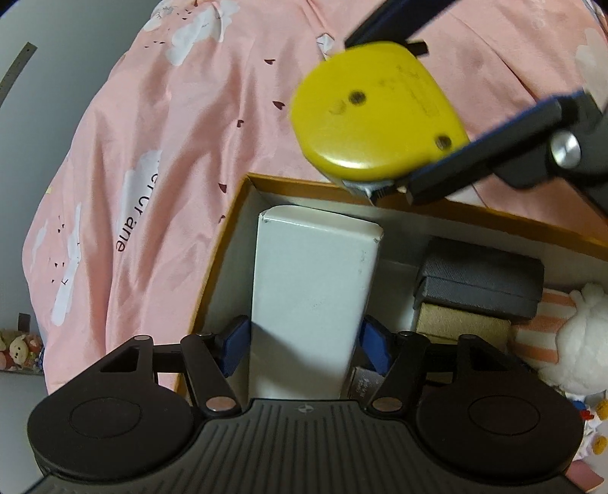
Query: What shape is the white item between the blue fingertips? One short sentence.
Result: It's a rectangular block shape.
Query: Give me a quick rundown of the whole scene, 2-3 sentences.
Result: A black gripper with blue fingertips is reaching into an open box that holds a white carton, a small black case, a tan block and a plush toy. A second black gripper is at the upper right by a yellow object. The box sits on pink fabric with white animal prints.
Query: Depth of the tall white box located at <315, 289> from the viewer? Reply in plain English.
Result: It's 4.6in away.
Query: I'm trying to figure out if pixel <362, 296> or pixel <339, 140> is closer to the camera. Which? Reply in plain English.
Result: Pixel <339, 140>, I think.
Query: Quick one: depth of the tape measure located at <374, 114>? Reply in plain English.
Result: That's 3.0in.
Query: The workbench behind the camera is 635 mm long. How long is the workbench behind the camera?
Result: 635 mm
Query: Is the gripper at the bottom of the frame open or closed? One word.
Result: Open
